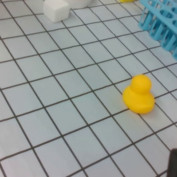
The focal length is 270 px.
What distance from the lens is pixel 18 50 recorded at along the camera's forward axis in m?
0.418

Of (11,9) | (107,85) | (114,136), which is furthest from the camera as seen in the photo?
(11,9)

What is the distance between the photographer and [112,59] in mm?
462

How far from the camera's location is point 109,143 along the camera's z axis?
0.345 metres

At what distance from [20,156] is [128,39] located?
1.012 feet

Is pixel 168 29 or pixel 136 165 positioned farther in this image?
pixel 168 29

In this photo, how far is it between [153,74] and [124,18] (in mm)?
158

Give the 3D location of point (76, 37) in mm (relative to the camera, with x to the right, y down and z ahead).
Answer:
(-22, -91, 477)

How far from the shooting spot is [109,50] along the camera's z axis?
1.561ft

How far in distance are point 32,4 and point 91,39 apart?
13.4 centimetres

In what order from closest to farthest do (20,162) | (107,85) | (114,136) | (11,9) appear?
(20,162)
(114,136)
(107,85)
(11,9)

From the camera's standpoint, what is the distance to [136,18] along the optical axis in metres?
0.569

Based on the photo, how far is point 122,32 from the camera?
1.715 feet

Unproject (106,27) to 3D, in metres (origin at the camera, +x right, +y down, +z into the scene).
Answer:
(0.035, -0.117, 0.521)

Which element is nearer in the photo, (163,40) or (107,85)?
(107,85)

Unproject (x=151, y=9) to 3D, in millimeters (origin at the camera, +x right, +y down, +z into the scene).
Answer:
(113, -144, 497)

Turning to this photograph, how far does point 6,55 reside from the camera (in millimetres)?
404

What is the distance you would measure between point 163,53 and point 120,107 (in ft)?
0.587

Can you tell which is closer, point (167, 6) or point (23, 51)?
point (23, 51)

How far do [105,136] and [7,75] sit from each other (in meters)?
0.161

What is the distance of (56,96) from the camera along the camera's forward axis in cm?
37.6

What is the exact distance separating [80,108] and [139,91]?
8.5cm

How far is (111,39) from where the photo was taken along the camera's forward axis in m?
0.499
